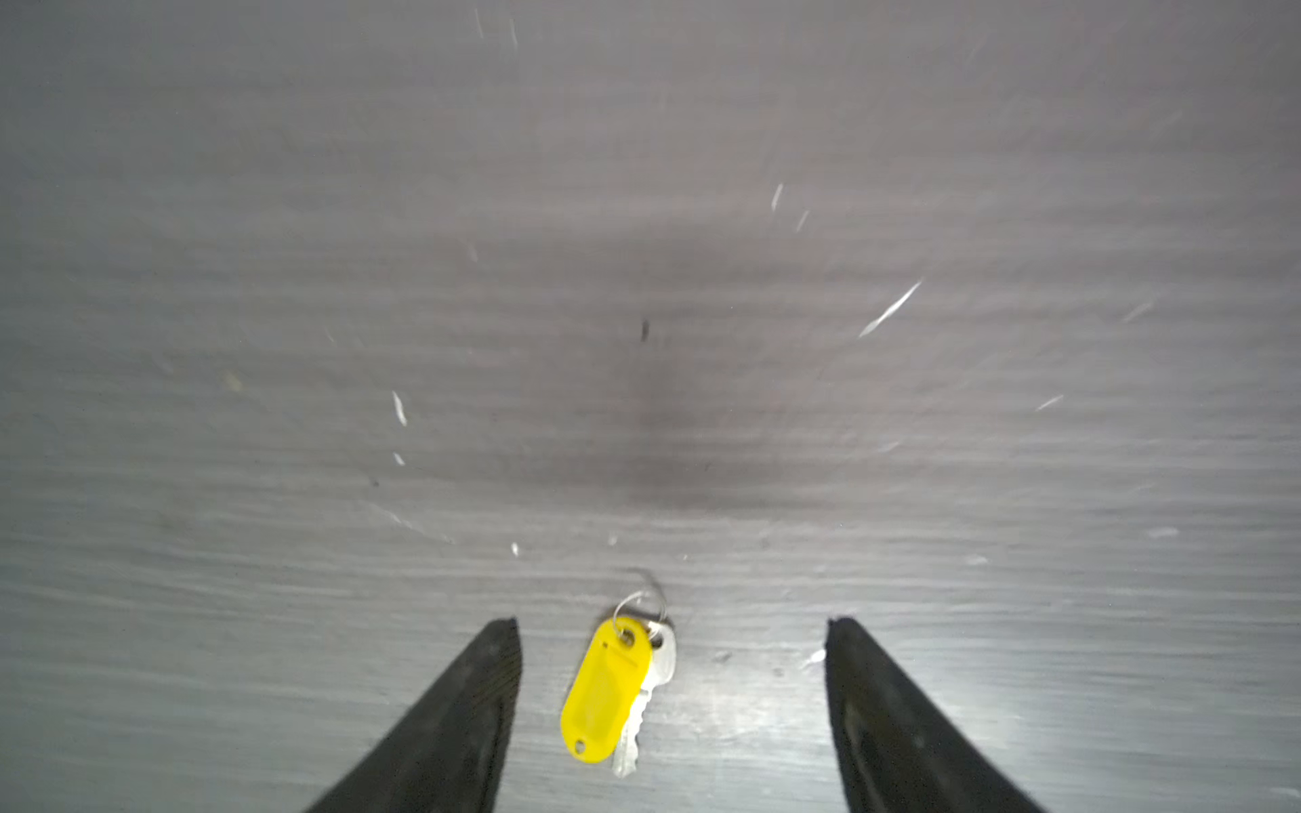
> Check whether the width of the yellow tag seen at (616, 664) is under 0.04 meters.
yes
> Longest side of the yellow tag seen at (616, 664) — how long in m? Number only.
0.050
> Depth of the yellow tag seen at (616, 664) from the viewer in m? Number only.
0.159
